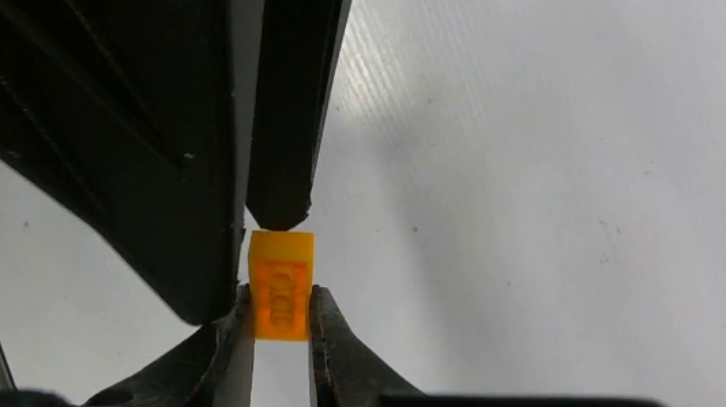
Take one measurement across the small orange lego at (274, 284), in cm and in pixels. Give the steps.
True size ≈ 1.5 cm
Endpoints: (251, 284), (311, 286)
Size in the image = √((311 − 251)² + (286 − 284)²) = 60 px
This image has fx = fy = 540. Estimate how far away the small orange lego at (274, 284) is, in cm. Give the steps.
Distance from the camera = focal length × true size ÷ size in the image = 540 × 1.5 ÷ 60 = 13.5 cm
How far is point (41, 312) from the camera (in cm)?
34.9
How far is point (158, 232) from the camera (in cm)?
9.5
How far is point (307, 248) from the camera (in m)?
0.132
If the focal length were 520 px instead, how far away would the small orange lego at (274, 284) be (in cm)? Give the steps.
Distance from the camera = focal length × true size ÷ size in the image = 520 × 1.5 ÷ 60 = 13.0 cm
